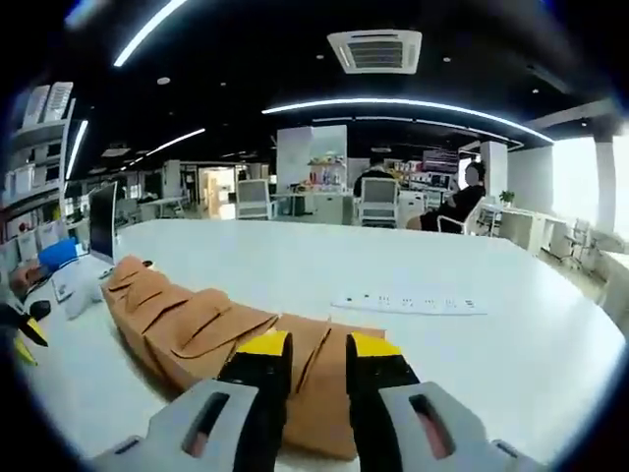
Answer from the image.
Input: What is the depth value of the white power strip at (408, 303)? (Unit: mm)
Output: The white power strip at (408, 303) sits about 323 millimeters away.
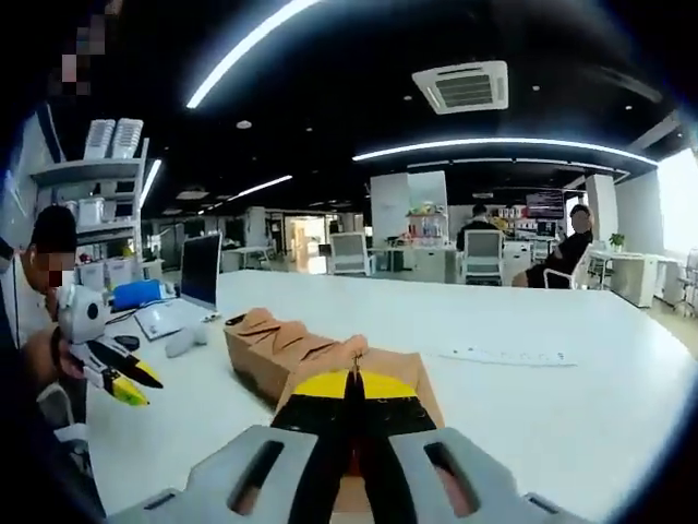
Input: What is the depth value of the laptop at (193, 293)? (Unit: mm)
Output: The laptop at (193, 293) sits about 687 millimeters away.
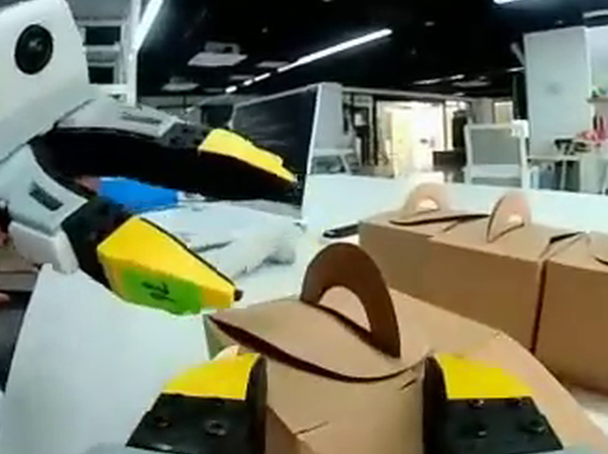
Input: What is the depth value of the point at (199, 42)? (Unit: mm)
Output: The point at (199, 42) sits about 4834 millimeters away.
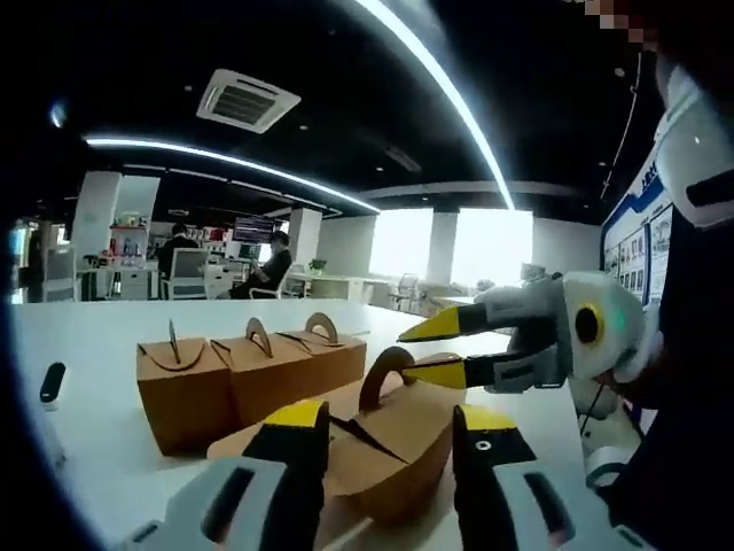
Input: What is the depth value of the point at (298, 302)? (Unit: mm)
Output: The point at (298, 302) sits about 1081 millimeters away.
